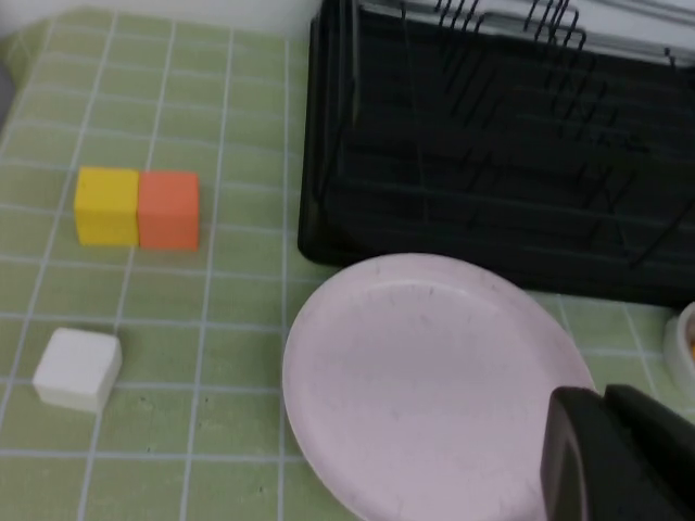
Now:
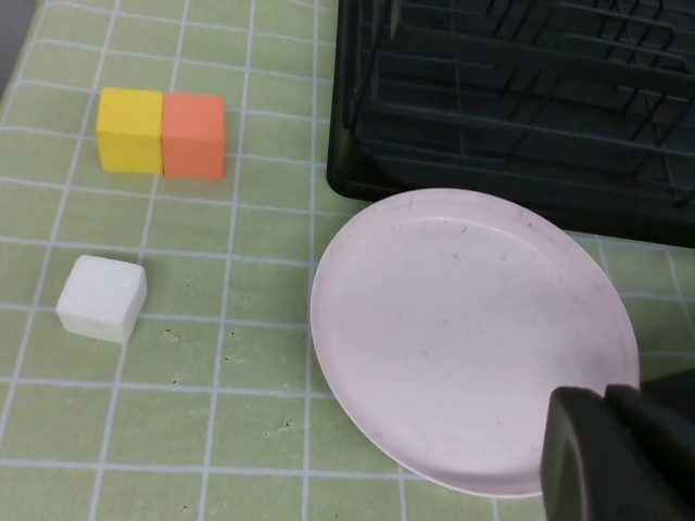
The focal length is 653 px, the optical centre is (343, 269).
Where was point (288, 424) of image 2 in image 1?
[261, 490]
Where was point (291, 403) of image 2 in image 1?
[264, 468]
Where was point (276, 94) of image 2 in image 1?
[249, 168]
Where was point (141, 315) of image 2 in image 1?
[116, 384]
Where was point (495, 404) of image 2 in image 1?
[465, 462]
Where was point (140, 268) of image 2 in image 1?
[115, 339]
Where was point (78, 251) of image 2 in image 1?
[55, 323]
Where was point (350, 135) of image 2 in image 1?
[319, 207]
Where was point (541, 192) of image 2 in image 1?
[501, 255]
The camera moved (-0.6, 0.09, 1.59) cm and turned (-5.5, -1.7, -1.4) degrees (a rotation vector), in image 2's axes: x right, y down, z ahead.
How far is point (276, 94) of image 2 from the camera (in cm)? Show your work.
Match in image 1: (249, 168)
Lens distortion: small
Without the rotation = (249, 168) rotated by (5.5, 1.7, 1.4) degrees = (270, 101)
Disparity in y = 101 - 94 = 7 px, too small to triangulate
Estimated depth ≈ 47.3 cm
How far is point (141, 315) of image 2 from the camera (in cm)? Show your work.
Match in image 1: (116, 384)
Lens distortion: small
Without the rotation = (116, 384) rotated by (5.5, 1.7, 1.4) degrees = (138, 314)
Disparity in x = 138 - 141 = -3 px, too small to triangulate
Estimated depth ≈ 36.3 cm
